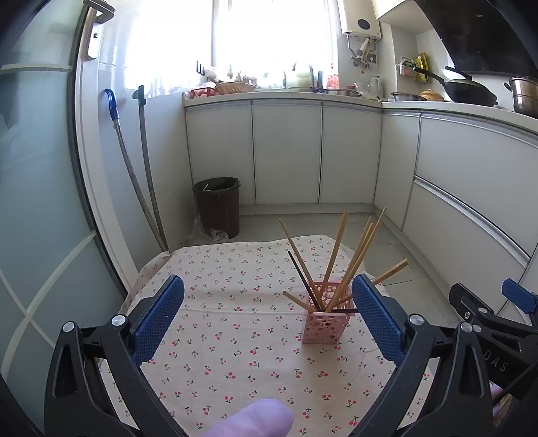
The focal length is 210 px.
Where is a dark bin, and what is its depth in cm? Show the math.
Pixel: (217, 205)
Opposite edges: (197, 207), (239, 208)
Size in the image = sqrt((239 - 197)**2 + (208 - 207)**2) = 42 px
Actual size ~ 21.8 cm
Distance from the camera = focal length * actual size / size in the image = 210 * 21.8 / 42 = 109.0 cm
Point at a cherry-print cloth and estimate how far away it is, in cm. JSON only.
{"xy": [235, 336], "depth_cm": 33.9}
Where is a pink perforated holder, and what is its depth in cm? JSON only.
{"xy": [323, 324], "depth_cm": 28.7}
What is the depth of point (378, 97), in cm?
115.4
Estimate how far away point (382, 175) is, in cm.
114.5
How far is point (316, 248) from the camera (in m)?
0.575
